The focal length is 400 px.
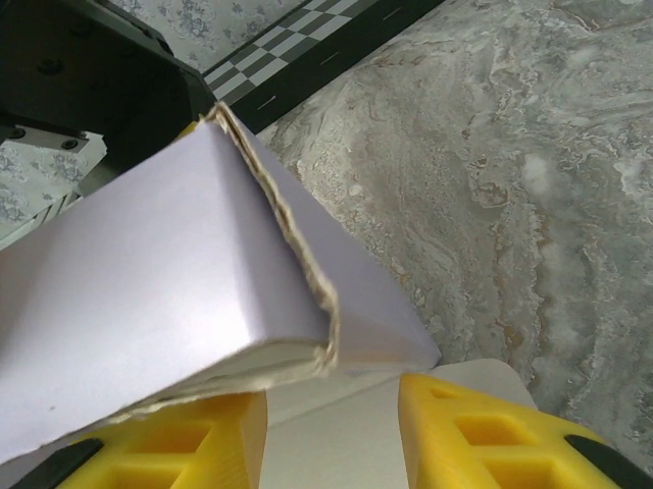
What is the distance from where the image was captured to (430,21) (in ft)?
1.33

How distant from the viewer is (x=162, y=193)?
0.07 meters

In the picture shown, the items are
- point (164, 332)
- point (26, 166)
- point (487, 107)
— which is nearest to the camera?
point (164, 332)

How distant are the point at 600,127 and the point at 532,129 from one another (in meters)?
0.04

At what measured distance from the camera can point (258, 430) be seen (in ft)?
0.29

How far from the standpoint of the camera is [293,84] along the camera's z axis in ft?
1.35

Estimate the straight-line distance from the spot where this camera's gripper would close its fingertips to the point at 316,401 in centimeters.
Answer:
10.1

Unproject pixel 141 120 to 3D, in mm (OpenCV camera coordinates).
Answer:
(-68, -45, 144)

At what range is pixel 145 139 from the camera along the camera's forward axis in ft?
0.47

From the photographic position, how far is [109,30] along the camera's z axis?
0.11 meters

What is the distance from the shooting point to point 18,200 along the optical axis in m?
0.61

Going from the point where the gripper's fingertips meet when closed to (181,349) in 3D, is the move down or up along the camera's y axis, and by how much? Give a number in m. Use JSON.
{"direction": "up", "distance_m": 0.021}

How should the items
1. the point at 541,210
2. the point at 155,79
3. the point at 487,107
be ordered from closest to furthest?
the point at 155,79 → the point at 541,210 → the point at 487,107

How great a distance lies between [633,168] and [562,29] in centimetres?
16.2

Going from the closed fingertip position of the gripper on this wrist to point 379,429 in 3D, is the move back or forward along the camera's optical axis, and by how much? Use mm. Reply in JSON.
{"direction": "forward", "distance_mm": 72}

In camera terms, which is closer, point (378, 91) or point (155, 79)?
point (155, 79)

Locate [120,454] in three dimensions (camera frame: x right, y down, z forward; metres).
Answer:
(-0.032, 0.032, 0.061)

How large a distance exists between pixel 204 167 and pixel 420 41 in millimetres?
384

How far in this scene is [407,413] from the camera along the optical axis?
85 millimetres

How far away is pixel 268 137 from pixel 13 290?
35.2cm

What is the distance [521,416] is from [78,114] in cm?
15.4

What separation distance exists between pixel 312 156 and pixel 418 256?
0.524 feet

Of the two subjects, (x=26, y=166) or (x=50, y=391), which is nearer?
(x=50, y=391)

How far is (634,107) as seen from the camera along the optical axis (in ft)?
0.70

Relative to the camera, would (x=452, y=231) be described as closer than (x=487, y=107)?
Yes

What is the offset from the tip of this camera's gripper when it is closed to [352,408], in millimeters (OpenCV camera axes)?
(10, 37, 84)

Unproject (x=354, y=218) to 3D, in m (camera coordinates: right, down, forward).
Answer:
(0.017, -0.017, 0.261)
